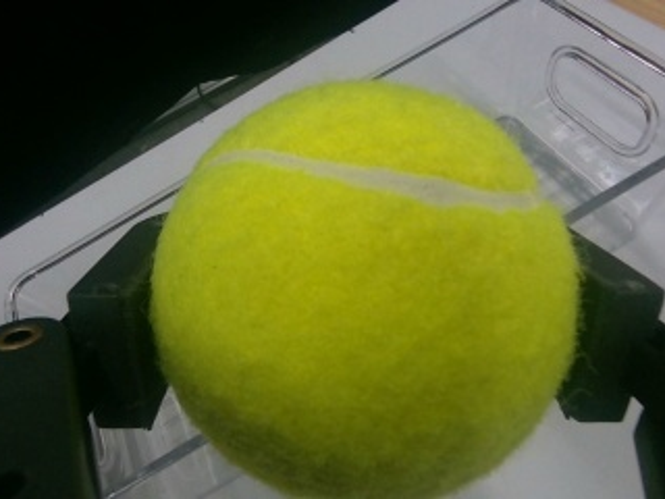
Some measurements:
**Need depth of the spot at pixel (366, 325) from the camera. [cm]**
5.6

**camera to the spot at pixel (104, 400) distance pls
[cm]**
7.3

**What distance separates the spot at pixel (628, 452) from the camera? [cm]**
17.6

